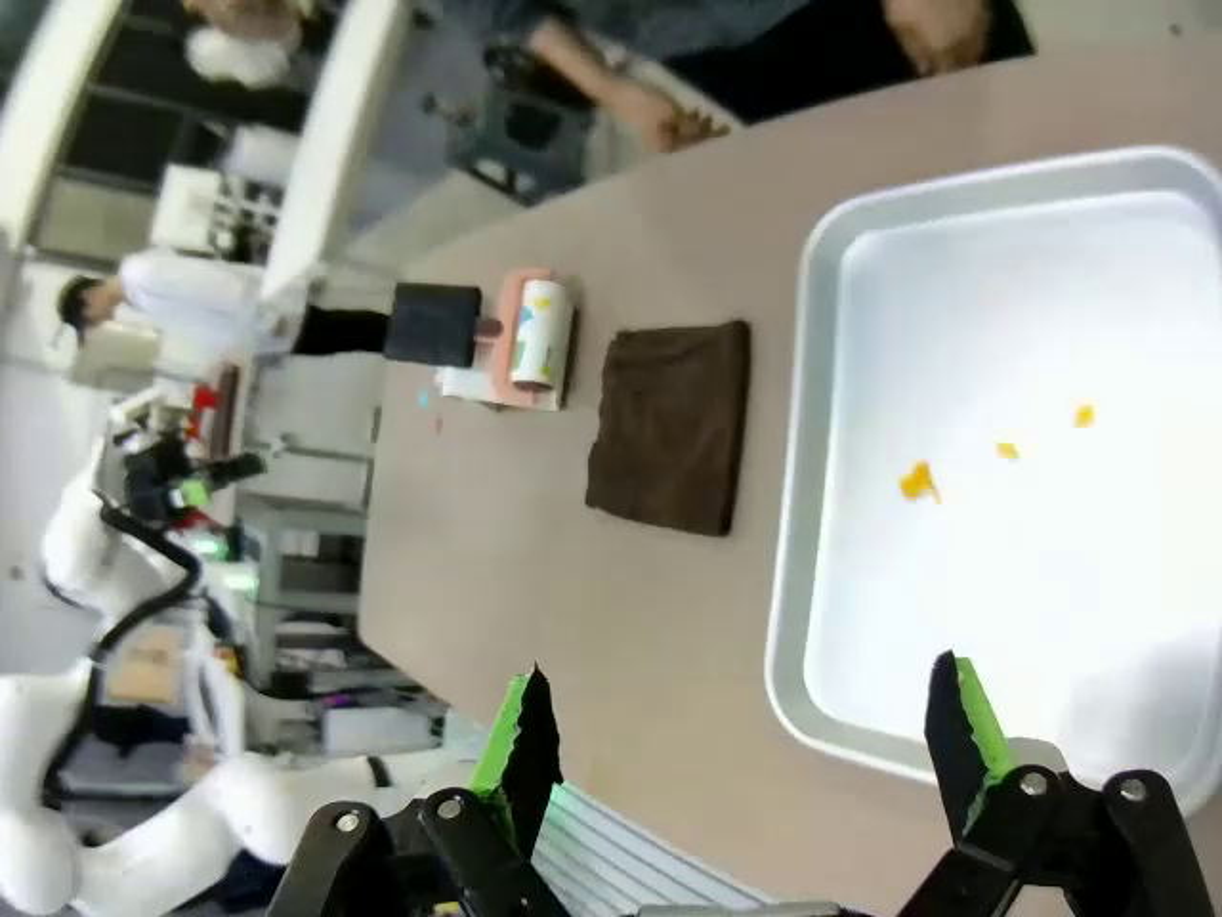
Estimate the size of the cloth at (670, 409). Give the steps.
Physical span ~ 16.0 cm
Opposite edges: (655, 525), (682, 328)
Apparent span = sqrt((682 - 655)**2 + (525 - 328)**2) = 199 px
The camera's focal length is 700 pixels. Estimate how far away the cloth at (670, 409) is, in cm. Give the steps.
Depth = focal length * physical span / apparent span = 700 * 16.0 / 199 = 56.3 cm
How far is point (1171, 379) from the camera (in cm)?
27.7
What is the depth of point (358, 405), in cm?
425.0
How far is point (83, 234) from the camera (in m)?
4.77
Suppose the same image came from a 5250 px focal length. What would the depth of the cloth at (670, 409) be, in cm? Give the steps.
Depth = focal length * physical span / apparent span = 5250 * 16.0 / 199 = 422.1 cm
